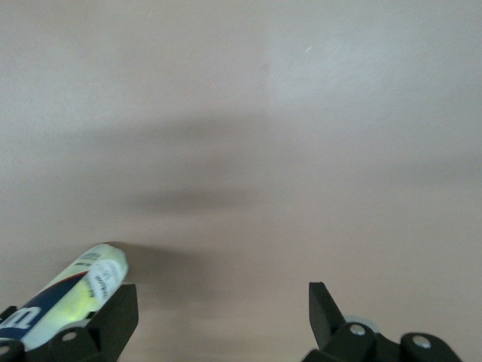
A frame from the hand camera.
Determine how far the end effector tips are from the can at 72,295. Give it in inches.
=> roughly 11.3 in
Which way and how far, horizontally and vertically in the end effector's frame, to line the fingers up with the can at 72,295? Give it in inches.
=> left by 7.8 in and down by 4.0 in
